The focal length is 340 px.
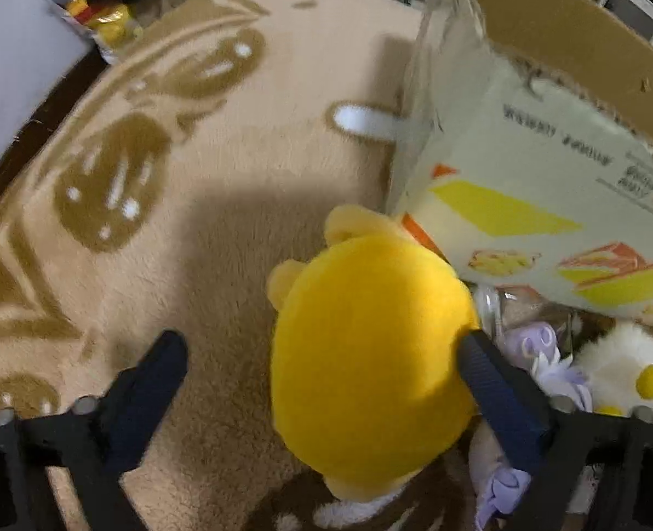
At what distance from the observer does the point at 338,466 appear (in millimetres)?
98

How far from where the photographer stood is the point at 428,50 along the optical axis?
12.3 cm

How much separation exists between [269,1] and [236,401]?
34.4 centimetres

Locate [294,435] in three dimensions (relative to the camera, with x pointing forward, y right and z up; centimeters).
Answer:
(10.0, -1.0, -5.5)

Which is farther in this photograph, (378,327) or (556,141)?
(378,327)

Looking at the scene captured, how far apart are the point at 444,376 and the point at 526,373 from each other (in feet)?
0.093

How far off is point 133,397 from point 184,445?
76 millimetres

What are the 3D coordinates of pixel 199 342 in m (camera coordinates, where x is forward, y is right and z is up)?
(0.142, -0.057, -0.035)

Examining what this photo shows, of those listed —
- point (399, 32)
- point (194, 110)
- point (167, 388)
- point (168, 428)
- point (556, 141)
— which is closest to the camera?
point (556, 141)

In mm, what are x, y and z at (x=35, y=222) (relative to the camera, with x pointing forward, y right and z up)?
(155, -187, 23)

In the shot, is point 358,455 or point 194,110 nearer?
point 358,455

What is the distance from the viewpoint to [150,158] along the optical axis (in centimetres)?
17.8

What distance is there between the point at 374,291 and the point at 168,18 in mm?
351

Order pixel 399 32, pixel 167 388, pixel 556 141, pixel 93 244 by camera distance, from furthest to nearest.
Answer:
pixel 399 32 > pixel 93 244 > pixel 167 388 > pixel 556 141

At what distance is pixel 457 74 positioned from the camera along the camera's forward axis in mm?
72

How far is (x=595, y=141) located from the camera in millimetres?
60

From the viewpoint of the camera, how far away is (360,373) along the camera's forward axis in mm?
97

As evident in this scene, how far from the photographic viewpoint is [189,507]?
0.380 feet

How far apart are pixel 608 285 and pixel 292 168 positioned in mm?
176

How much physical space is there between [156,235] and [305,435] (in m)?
0.125

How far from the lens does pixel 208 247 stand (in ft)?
0.518

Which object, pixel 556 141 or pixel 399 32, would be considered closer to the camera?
pixel 556 141

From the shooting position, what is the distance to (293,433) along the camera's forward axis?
10.0 cm
